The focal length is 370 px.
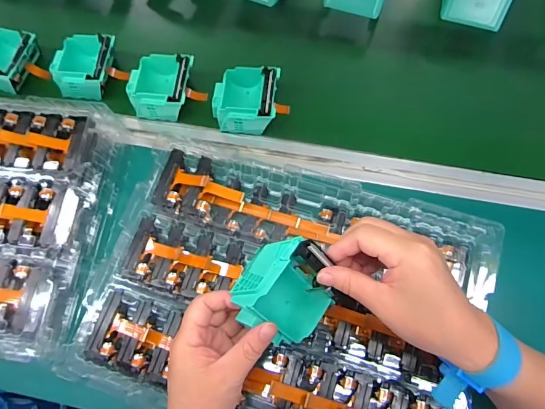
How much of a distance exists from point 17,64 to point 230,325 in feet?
1.463

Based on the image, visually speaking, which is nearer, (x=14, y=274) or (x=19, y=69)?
(x=14, y=274)

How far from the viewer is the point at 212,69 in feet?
1.840

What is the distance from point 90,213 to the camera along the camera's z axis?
409 mm

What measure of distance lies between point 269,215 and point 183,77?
8.06 inches

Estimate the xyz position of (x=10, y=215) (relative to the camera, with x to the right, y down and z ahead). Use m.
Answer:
(-0.266, 0.013, 0.385)

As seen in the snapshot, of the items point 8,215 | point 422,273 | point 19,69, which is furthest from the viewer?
point 19,69

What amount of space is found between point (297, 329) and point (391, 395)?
109 mm

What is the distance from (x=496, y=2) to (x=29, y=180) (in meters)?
0.603

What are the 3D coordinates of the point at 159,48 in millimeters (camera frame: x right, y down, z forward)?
(-160, -219, 553)

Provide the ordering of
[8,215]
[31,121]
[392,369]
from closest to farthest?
1. [392,369]
2. [8,215]
3. [31,121]

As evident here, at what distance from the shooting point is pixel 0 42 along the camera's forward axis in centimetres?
52.5

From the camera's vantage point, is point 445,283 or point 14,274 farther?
point 14,274

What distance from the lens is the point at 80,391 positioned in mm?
357

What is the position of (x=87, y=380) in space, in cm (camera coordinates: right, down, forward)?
(-17.9, 17.3, 35.5)

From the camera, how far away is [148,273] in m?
0.382

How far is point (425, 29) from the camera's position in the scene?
0.553 m

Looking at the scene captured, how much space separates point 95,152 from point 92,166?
17mm

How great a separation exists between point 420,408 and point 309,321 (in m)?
0.131

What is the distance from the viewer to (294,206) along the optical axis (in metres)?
0.418

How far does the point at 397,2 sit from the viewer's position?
56.8 centimetres

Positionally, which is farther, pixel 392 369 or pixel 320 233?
pixel 320 233

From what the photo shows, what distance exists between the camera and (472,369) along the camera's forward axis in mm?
255
